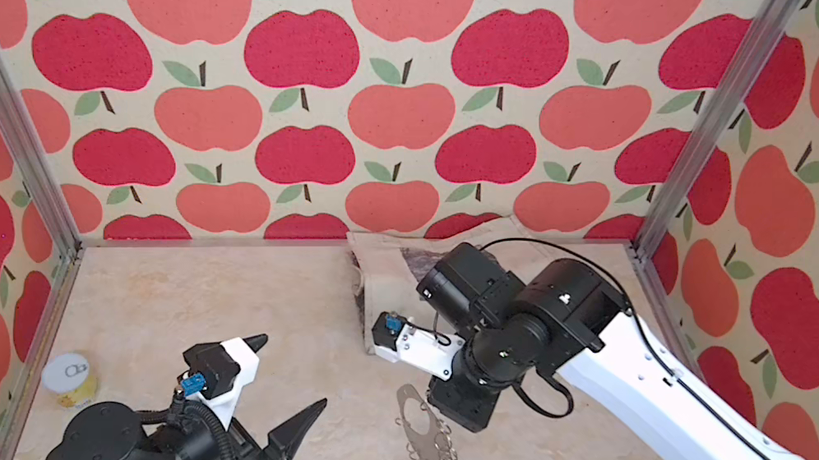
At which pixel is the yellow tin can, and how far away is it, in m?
(67, 376), 0.972 m
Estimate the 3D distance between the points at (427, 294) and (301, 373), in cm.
50.6
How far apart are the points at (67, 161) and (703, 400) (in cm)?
108.1
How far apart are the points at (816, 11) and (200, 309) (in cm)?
106.4
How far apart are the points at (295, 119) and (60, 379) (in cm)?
59.5
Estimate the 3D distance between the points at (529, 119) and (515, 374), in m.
0.68
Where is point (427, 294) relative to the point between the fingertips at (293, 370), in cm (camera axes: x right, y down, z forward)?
12.8, -7.5, -3.4
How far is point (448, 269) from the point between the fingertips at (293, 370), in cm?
18.4
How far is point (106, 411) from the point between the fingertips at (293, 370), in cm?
19.5
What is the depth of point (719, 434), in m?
0.43
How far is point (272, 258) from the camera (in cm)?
122.3
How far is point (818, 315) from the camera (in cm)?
81.9
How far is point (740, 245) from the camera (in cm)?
98.8
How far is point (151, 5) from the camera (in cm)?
92.3
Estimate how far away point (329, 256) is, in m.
1.22
